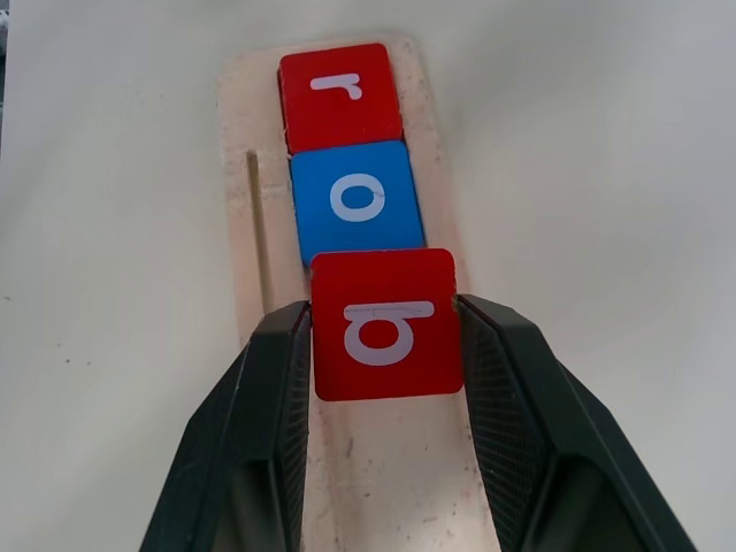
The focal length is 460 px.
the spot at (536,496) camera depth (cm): 6.1
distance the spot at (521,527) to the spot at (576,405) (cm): 2.0
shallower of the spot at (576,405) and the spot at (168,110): spot at (576,405)
